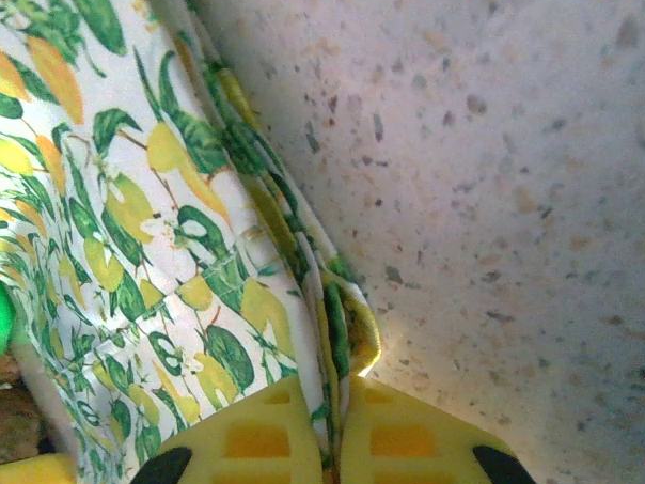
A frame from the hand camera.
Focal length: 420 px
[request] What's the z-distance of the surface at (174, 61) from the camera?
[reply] Roughly 8.1 centimeters from the viewpoint.
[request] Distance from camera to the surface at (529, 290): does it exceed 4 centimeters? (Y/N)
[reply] Y
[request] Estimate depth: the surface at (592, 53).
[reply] Roughly 5.1 centimeters from the viewpoint.
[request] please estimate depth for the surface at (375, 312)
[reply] It's about 8.9 centimeters away.
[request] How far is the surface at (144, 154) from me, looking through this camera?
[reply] About 10.3 centimeters from the camera.
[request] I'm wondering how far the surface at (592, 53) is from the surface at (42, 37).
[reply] The distance is about 12.5 centimeters.
